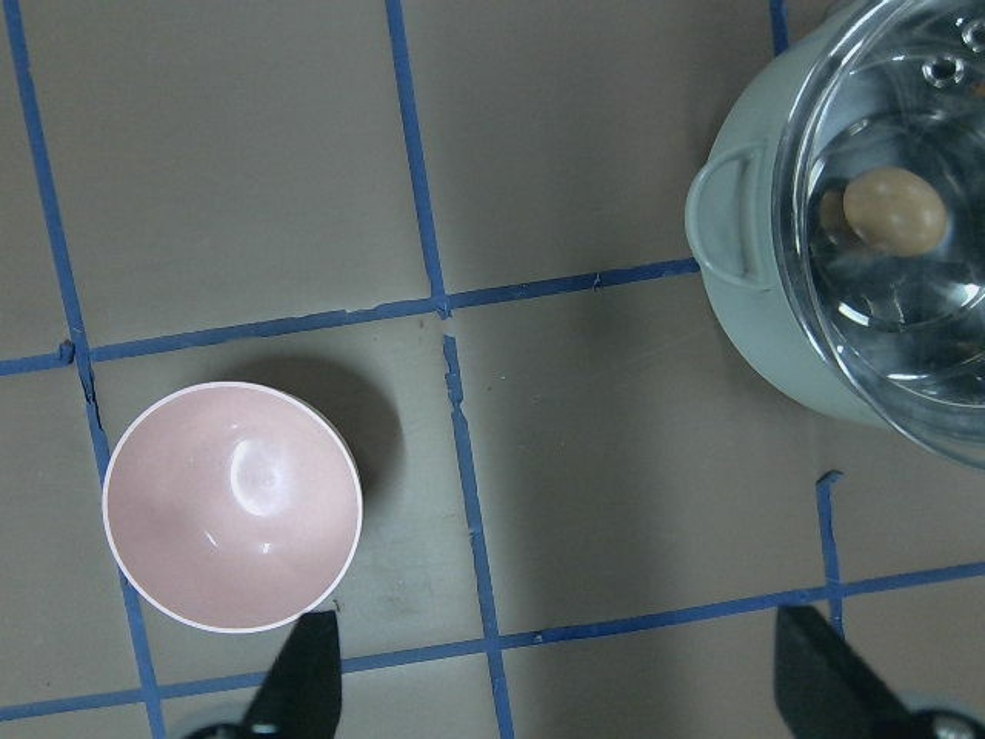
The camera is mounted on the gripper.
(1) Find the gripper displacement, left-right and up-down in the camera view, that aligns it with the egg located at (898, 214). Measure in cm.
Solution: In its own frame, the gripper should go toward the egg located at (898, 214) by 20.6 cm to the right and 11.7 cm up.
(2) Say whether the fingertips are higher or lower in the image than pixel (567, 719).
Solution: In the image, the fingertips appear higher than pixel (567, 719).
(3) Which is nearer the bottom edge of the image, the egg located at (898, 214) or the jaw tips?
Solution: The jaw tips are nearer the bottom of the image than the egg located at (898, 214).
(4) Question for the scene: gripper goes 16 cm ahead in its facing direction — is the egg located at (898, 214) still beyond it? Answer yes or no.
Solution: Yes
